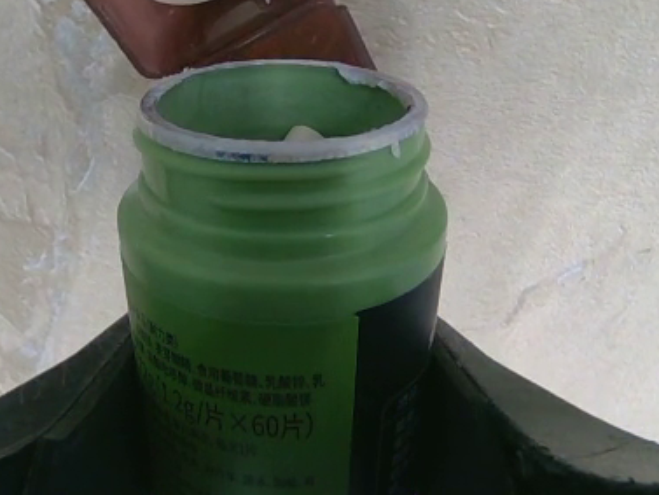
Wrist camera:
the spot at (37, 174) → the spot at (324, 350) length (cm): 10.4
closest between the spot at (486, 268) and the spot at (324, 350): spot at (324, 350)
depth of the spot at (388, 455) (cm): 10.6
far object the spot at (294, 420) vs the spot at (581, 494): spot at (294, 420)
